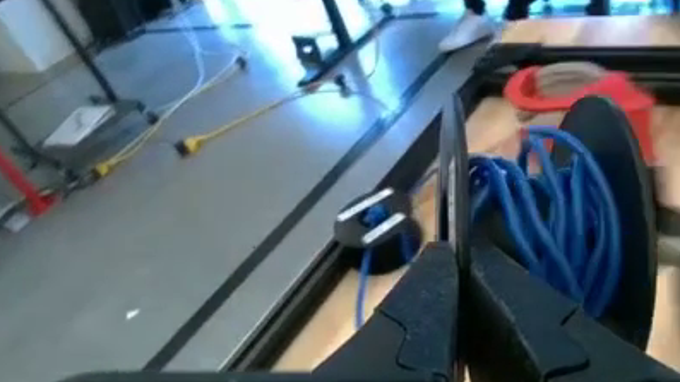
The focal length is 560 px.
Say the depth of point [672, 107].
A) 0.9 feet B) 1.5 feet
B
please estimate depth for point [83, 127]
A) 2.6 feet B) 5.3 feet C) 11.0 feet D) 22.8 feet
C
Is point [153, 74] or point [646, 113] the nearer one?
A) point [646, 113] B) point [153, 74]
A
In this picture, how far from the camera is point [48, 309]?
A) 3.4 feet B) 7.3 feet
B
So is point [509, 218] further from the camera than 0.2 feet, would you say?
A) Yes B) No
A
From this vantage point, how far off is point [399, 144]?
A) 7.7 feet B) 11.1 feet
A
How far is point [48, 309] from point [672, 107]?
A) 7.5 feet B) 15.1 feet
A
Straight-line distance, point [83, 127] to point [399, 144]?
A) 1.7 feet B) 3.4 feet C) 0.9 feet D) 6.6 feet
D
